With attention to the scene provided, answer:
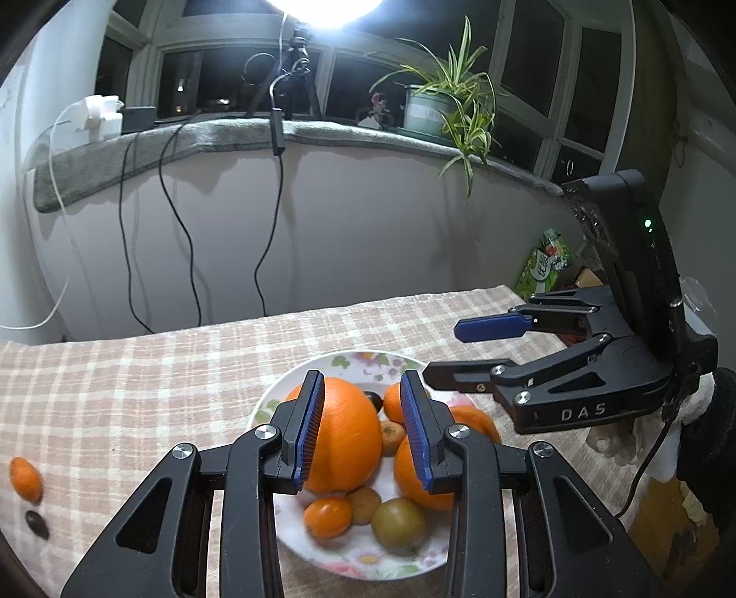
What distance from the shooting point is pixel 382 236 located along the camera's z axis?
20.10 inches

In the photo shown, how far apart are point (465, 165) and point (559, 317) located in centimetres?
28.4

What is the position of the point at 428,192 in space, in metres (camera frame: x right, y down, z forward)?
(0.122, -0.211, 0.487)

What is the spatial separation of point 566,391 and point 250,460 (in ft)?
0.400

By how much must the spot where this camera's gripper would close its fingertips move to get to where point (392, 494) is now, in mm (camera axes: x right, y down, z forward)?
(21, 98, 36)

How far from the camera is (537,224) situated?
67.4 cm

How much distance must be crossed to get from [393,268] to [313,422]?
0.498m

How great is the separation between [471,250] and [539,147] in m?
1.591

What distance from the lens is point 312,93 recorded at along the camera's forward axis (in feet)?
1.223

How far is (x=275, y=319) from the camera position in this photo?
0.297m

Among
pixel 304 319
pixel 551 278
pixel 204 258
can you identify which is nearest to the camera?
pixel 304 319

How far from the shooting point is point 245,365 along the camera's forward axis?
0.241 metres

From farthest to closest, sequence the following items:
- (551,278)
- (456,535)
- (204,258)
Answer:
1. (551,278)
2. (204,258)
3. (456,535)

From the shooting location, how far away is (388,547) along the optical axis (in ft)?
0.400

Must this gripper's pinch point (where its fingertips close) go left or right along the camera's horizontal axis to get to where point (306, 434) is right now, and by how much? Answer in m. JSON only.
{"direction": "left", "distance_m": 0.018}

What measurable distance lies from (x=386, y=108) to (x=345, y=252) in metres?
0.846

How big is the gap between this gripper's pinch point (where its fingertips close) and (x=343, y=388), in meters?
0.039

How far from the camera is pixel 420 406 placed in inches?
3.70

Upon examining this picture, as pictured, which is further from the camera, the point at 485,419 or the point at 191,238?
the point at 191,238

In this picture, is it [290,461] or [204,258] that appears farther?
[204,258]

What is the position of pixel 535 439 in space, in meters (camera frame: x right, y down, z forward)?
(0.170, 0.131, 0.216)

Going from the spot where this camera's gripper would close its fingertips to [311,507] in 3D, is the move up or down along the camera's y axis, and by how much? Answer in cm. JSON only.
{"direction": "down", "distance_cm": 7.7}

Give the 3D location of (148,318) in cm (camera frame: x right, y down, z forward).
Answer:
(-38.6, 2.2, 40.3)

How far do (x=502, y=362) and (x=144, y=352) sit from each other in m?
0.302

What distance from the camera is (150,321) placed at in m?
0.409

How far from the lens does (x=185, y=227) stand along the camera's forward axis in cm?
35.1
